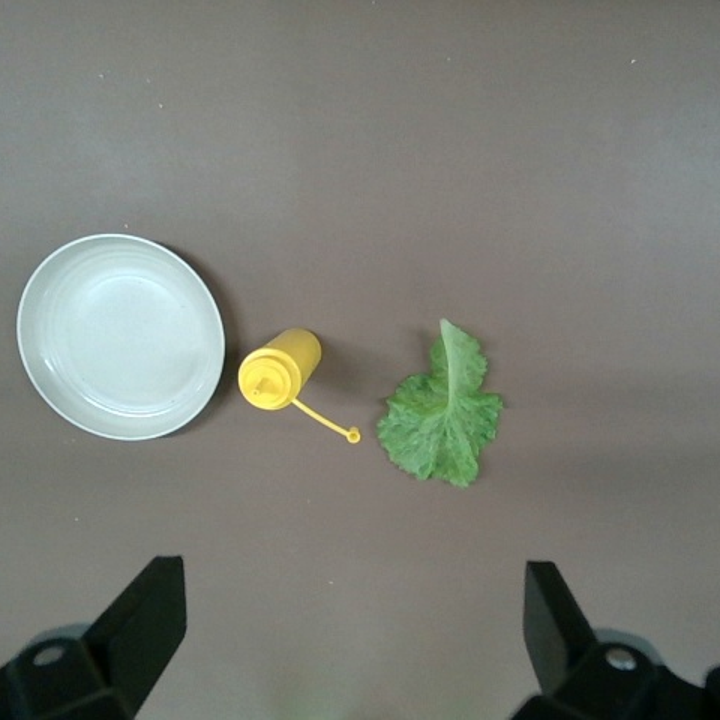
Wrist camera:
Listing the green lettuce leaf and the yellow squeeze bottle at (276,371) by position from left to right, someone accidentally reversed the order. Which ended up last, the yellow squeeze bottle at (276,371) or the green lettuce leaf?
the yellow squeeze bottle
Which way could the yellow squeeze bottle at (276,371) slide in the image and risk hitting the green lettuce leaf, right or left?
right
